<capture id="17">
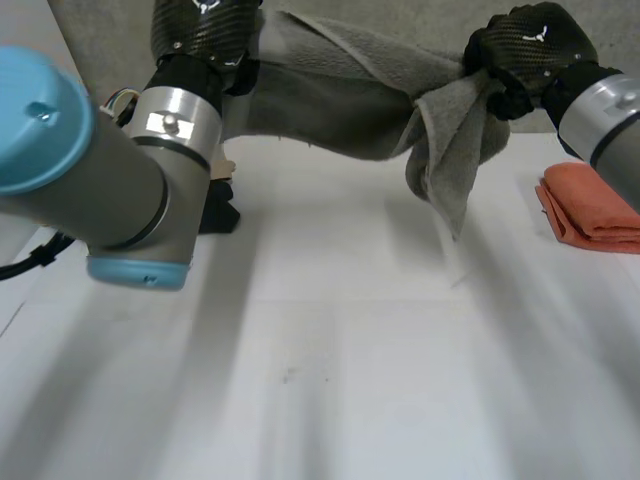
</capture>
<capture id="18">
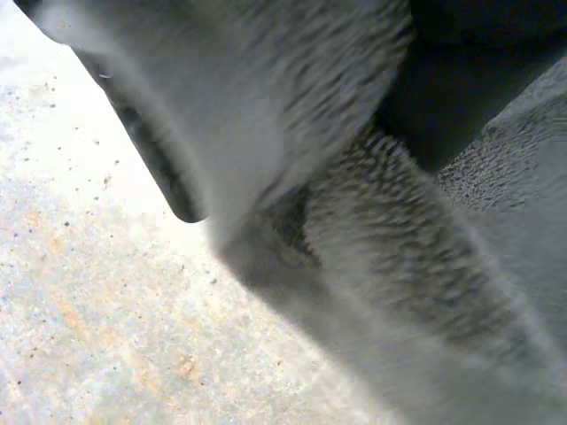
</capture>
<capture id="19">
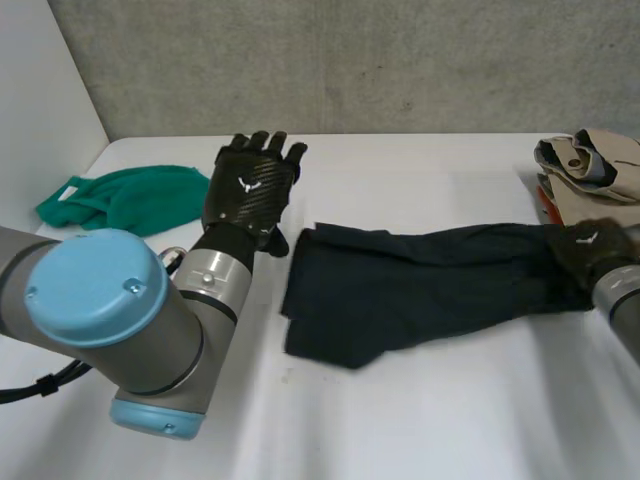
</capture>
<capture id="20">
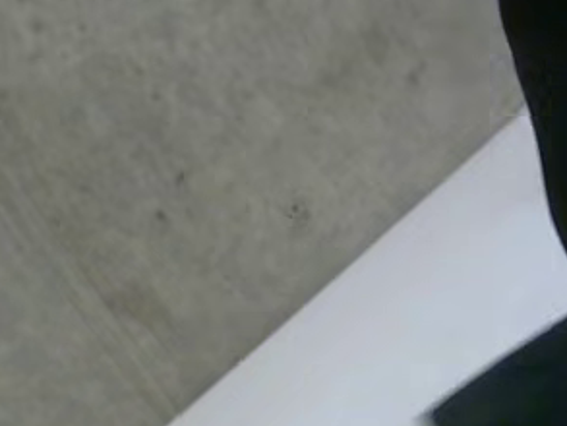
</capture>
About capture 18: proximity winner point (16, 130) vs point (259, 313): point (259, 313)
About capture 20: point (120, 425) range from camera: 64.9 centimeters
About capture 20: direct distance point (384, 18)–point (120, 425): 48.8 centimeters
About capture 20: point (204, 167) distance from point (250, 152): 5.0 centimeters
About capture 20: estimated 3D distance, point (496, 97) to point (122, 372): 50.3 centimeters
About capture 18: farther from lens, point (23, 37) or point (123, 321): point (23, 37)
